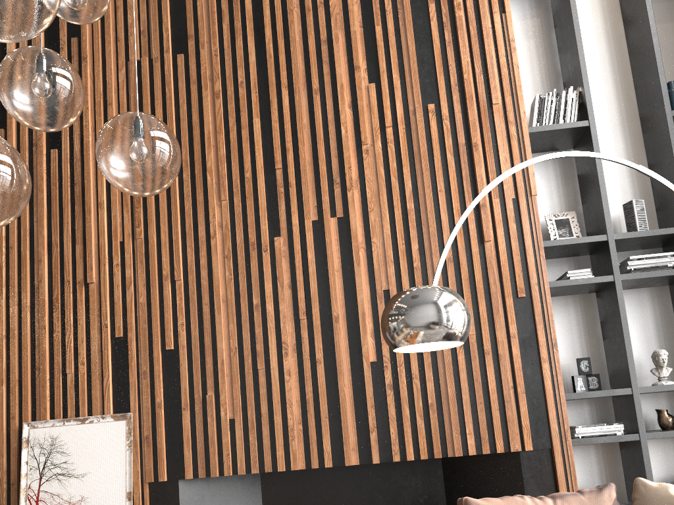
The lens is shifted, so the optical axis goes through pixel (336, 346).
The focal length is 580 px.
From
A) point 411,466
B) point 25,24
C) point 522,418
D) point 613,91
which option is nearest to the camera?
point 25,24

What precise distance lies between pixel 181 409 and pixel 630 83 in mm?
4023

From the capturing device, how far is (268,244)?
3.79 metres

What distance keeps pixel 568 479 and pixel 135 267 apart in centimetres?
307

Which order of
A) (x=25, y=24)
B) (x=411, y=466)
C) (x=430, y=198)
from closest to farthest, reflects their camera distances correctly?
(x=25, y=24)
(x=430, y=198)
(x=411, y=466)

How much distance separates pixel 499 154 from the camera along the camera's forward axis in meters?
3.78

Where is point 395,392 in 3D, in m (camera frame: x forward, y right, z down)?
(3.63, 0.37, 0.29)

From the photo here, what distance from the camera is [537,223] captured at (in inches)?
146

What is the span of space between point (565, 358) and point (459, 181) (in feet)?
4.73

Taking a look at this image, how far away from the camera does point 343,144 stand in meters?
3.84

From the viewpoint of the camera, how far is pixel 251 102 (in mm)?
3975

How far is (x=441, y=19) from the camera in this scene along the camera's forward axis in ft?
13.0

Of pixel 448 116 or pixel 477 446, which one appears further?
pixel 448 116

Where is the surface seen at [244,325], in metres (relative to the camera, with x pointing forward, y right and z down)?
(3.75, -0.60, -0.14)

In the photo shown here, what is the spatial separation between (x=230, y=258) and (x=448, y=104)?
1.79 metres

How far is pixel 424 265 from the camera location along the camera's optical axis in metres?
3.73

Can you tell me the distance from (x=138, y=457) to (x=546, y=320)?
272 centimetres

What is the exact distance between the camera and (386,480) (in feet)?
13.1

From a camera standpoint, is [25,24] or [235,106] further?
[235,106]

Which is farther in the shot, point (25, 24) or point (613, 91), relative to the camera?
point (613, 91)

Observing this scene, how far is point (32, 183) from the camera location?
4007 millimetres

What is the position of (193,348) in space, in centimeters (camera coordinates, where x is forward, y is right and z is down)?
(375, -93, 1)

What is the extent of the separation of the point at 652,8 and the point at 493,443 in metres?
3.23
